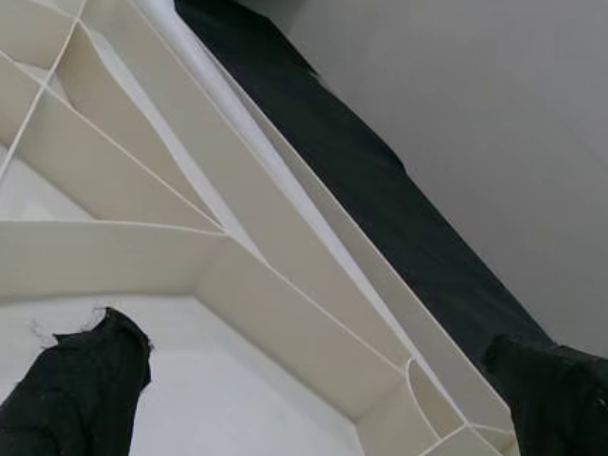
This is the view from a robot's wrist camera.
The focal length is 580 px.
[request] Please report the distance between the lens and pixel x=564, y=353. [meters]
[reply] 0.088 m from the camera.
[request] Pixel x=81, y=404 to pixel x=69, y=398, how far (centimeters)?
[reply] Around 0.2 cm.
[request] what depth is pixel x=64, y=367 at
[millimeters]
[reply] It's 76 mm away.
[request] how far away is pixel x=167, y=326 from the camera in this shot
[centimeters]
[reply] I'd say 21.4 cm.
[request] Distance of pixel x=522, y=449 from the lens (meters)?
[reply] Roughly 0.094 m.
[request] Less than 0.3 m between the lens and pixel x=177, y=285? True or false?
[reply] True.
